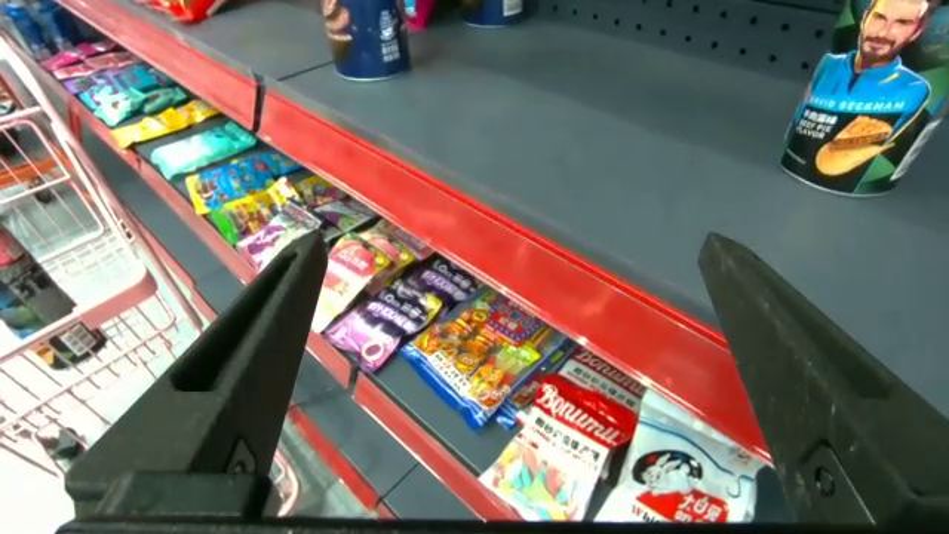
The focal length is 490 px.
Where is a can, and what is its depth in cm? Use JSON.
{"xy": [366, 31], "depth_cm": 37.9}
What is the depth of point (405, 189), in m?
0.311
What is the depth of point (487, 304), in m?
0.729
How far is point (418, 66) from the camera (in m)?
0.431
